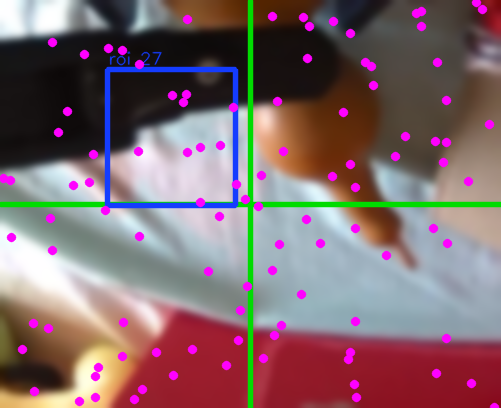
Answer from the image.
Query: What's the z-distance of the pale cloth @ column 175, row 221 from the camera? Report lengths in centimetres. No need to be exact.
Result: 21 centimeters from the camera.
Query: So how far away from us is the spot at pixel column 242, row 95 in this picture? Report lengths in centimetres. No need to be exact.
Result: Looks like 10 centimeters.
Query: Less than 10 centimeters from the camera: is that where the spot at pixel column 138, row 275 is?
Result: nope
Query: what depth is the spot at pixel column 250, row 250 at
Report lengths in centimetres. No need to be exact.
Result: 20 centimeters or so.
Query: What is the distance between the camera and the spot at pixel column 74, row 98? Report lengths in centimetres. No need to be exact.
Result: About 9 centimeters from the camera.
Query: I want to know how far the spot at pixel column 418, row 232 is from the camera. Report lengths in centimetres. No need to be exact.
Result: The depth is 18 centimeters.
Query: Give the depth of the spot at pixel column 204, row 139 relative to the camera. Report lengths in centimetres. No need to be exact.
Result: Close to 19 centimeters.
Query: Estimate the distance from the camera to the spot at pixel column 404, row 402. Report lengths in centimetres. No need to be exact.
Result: About 17 centimeters.
